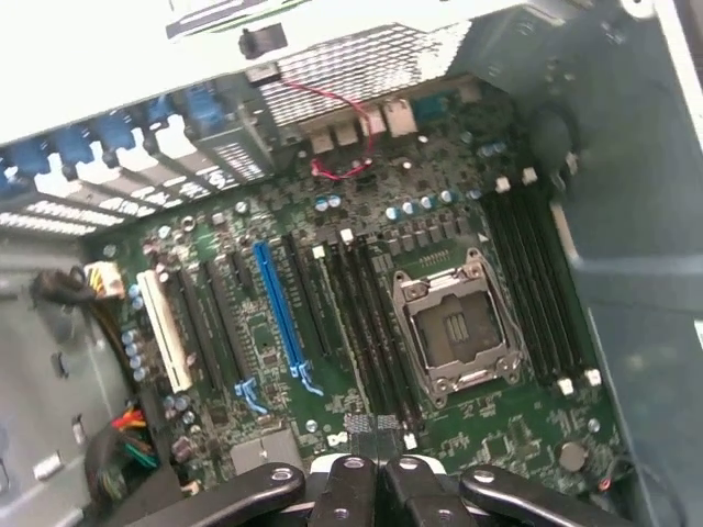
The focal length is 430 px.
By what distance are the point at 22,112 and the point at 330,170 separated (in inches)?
7.31

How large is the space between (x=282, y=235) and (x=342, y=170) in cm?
6.4

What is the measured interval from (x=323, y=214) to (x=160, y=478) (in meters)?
0.20

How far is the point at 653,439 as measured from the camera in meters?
0.28

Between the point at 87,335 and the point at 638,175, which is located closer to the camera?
the point at 638,175

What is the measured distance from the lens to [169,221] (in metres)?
0.31

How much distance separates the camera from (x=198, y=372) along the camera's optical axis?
310 mm

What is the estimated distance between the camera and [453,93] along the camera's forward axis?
0.999ft

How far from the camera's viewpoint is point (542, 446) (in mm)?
313

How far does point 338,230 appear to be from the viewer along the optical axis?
0.31 meters

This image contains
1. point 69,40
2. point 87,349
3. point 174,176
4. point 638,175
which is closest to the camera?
point 638,175

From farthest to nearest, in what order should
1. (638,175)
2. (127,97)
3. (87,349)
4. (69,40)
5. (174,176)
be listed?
1. (69,40)
2. (87,349)
3. (174,176)
4. (638,175)
5. (127,97)

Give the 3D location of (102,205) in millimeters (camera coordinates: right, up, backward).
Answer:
(-148, 37, -256)

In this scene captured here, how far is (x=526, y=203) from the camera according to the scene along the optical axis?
1.026 ft

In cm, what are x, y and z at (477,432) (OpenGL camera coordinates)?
(9.2, -11.9, -31.2)

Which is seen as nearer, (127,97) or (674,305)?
(127,97)

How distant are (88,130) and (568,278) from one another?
0.31 m

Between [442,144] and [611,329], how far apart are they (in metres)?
0.17

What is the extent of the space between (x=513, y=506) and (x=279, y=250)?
24.5 cm

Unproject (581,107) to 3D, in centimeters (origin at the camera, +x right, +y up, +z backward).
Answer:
(13.2, 9.2, -24.4)

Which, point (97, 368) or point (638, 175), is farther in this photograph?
point (97, 368)

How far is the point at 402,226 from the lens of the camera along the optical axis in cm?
31.2

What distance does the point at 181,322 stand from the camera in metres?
0.31
